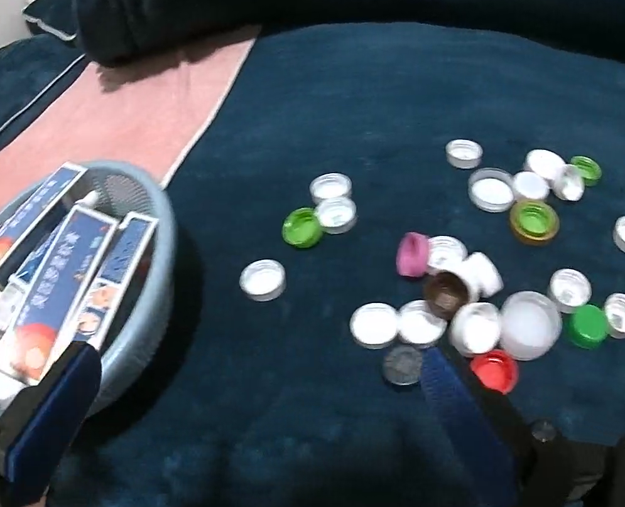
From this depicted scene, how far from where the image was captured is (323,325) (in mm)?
248

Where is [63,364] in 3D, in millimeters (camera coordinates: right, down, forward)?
(-64, 30, 83)

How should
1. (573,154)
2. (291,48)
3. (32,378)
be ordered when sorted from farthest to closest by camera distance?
1. (291,48)
2. (573,154)
3. (32,378)

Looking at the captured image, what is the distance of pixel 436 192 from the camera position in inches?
11.64

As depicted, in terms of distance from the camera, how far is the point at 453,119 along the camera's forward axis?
1.123 feet

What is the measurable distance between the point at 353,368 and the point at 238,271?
0.113 metres

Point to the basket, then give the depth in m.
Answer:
(161, 246), 0.220 m

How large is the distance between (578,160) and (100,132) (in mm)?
567

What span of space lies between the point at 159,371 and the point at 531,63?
0.512 m

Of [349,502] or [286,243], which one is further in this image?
[286,243]

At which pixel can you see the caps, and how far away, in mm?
(447, 291), 221 mm

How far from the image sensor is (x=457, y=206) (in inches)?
11.21

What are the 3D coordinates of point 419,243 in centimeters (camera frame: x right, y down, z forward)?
(7.0, -0.6, 24.3)

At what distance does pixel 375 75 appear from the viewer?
0.408 m

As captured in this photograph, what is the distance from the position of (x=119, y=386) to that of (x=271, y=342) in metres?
0.101

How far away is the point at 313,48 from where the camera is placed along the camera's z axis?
1.550 feet

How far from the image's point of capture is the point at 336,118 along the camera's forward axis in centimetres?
37.4

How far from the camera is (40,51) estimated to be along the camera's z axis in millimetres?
614

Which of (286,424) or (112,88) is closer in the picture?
(286,424)
